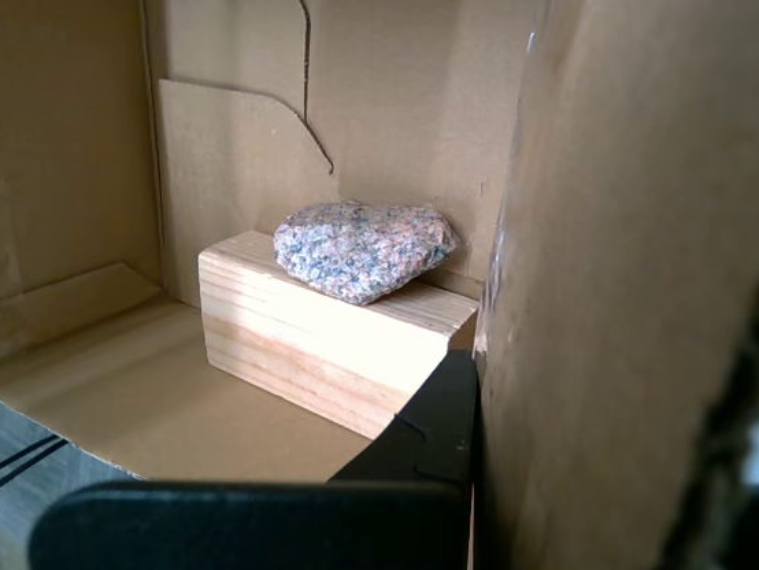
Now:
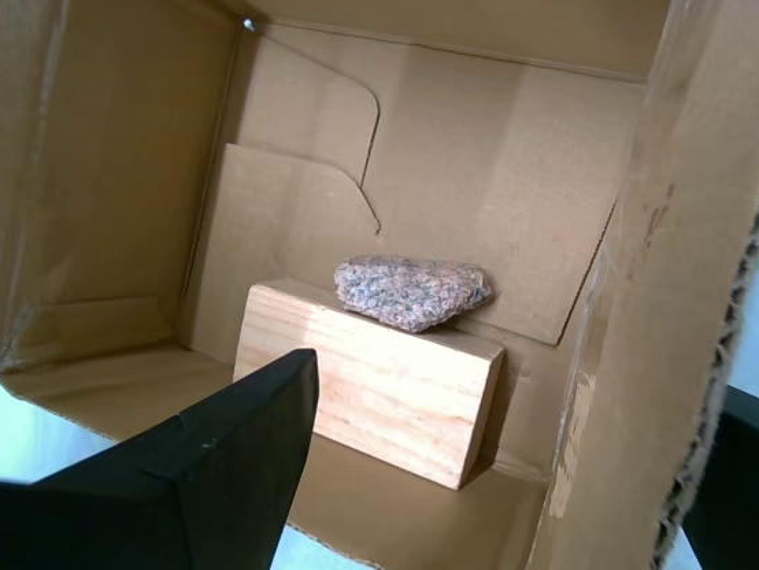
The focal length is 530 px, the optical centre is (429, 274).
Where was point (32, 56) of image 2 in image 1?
out of view
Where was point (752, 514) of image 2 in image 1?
on the gripper
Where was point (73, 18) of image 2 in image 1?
out of view
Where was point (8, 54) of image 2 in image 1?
out of view
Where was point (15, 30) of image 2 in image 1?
out of view
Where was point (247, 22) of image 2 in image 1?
out of view
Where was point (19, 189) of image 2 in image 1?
out of view
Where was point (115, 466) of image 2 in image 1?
on the gripper
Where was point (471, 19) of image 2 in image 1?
out of view
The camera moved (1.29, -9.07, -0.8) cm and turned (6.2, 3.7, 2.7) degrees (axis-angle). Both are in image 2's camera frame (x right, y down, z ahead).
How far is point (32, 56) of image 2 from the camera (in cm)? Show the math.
Match in image 1: out of view, so can't triangulate
Depth ~ 19.6 cm
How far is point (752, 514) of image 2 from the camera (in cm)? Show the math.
Match in image 1: it moves with the camera, so can't triangulate
Depth ~ 7.3 cm
